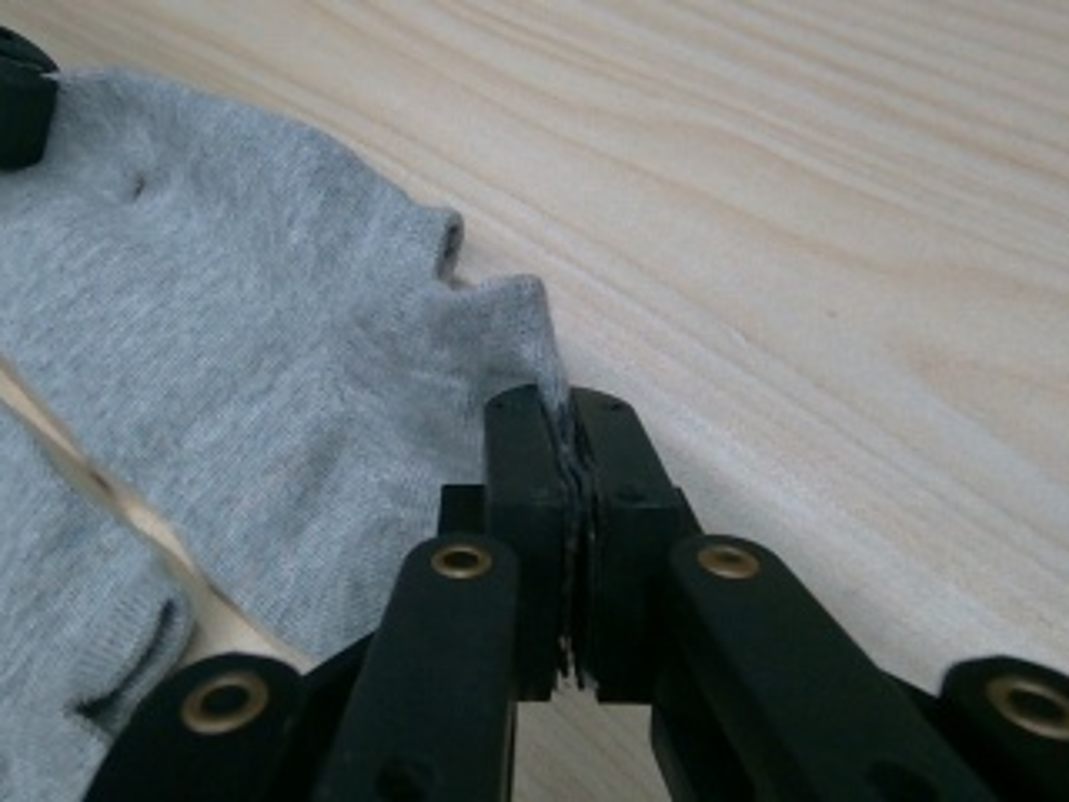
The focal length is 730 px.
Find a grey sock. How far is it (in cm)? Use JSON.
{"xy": [198, 275], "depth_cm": 15.4}
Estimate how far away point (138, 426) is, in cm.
13.1
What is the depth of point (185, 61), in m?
0.192
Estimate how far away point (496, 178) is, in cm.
15.9
